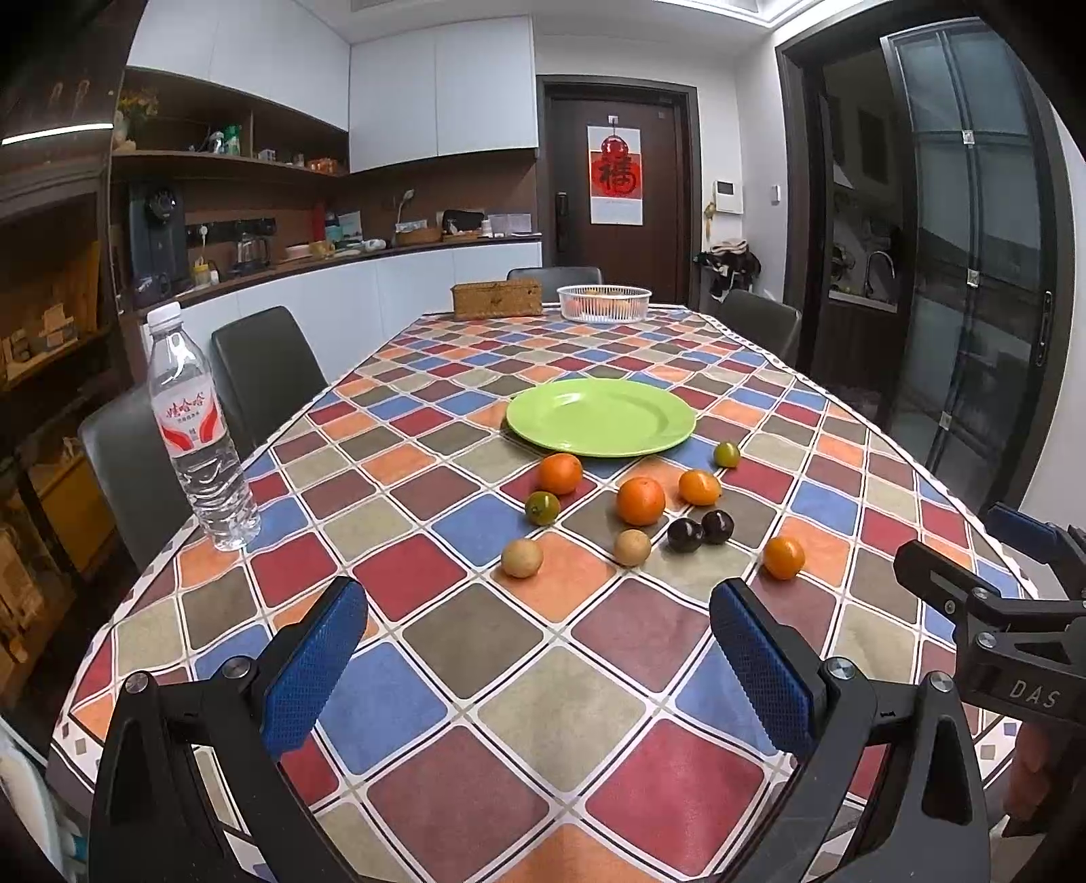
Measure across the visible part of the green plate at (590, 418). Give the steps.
Actual span ≈ 21.5 cm
Edge pixels: (506, 414), (695, 421)
Span in the image = √((695 - 506)² + (421 - 414)²) = 189 px
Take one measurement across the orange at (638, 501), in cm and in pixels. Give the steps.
Actual span ≈ 3.8 cm
Edge pixels: (616, 501), (664, 501)
Span in the image = 664 - 616 = 48 px
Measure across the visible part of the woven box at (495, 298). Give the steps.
Actual span ≈ 24.6 cm
Edge pixels: (453, 301), (541, 296)
Span in the image = √((541 - 453)² + (301 - 296)²) = 88 px
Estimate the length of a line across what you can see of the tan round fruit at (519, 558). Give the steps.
Actual span ≈ 2.8 cm
Edge pixels: (501, 558), (542, 558)
Span in the image = 542 - 501 = 41 px
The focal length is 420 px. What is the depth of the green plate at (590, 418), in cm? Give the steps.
Distance = focal length · actual span / span in the image = 420 · 21.5 / 189 = 47.8 cm
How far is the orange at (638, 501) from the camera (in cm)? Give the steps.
Distance = focal length · actual span / span in the image = 420 · 3.8 / 48 = 33.2 cm
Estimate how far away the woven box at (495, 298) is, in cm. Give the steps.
Distance = focal length · actual span / span in the image = 420 · 24.6 / 88 = 117.4 cm
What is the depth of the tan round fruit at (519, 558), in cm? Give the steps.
Distance = focal length · actual span / span in the image = 420 · 2.8 / 41 = 28.7 cm
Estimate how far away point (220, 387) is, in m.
0.864
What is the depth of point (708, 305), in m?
2.256
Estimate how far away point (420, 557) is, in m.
0.301
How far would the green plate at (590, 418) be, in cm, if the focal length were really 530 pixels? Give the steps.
Distance = focal length · actual span / span in the image = 530 · 21.5 / 189 = 60.3 cm
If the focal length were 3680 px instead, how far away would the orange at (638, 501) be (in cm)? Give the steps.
Distance = focal length · actual span / span in the image = 3680 · 3.8 / 48 = 291.3 cm
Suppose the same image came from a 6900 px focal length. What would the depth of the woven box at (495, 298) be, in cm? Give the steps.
Distance = focal length · actual span / span in the image = 6900 · 24.6 / 88 = 1928.9 cm
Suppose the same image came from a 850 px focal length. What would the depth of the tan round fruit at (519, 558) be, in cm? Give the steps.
Distance = focal length · actual span / span in the image = 850 · 2.8 / 41 = 58.0 cm
